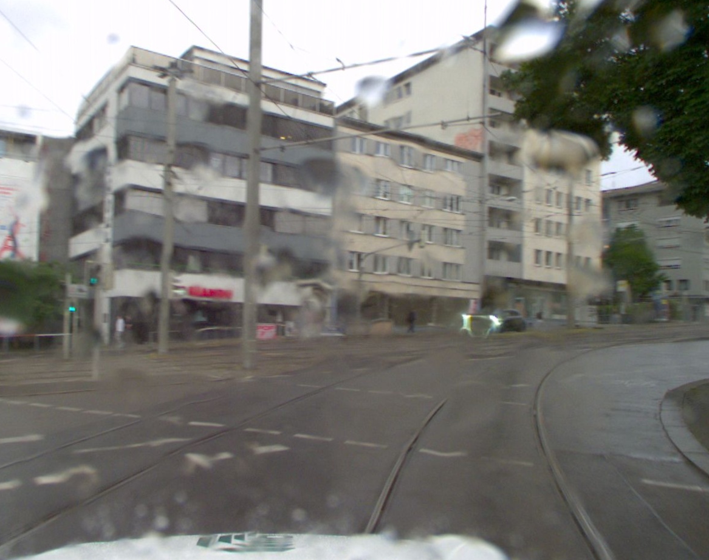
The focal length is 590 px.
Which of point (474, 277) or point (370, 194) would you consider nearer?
point (370, 194)

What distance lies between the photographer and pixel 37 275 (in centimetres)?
3232

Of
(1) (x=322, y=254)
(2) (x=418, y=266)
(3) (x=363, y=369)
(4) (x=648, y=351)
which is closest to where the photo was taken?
(3) (x=363, y=369)

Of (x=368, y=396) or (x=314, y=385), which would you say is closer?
(x=368, y=396)

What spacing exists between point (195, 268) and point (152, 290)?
3179mm

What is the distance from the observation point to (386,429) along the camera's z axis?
7920 mm

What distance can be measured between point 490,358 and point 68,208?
117 ft

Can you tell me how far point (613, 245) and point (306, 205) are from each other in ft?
181

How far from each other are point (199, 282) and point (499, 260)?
90.8 feet

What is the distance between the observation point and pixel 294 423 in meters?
8.08

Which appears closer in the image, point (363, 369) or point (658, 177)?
point (658, 177)

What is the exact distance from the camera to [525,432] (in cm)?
804

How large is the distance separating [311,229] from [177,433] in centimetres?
3391

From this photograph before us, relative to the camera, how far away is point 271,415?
8640 mm

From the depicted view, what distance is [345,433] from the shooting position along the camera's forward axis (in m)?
7.52

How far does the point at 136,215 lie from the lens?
32134 millimetres

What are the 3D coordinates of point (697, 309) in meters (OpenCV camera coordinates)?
(41.42, 3.89, 83.63)

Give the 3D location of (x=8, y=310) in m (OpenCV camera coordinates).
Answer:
(-20.45, 1.67, 31.50)

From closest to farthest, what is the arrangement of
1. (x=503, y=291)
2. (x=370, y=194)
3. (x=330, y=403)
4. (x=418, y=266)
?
(x=330, y=403) < (x=370, y=194) < (x=418, y=266) < (x=503, y=291)

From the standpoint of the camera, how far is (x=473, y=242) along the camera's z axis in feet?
169

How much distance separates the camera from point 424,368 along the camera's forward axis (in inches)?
612

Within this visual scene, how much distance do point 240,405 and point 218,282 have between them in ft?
88.5

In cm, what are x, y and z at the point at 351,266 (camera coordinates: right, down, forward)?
(-60, -99, 4756)
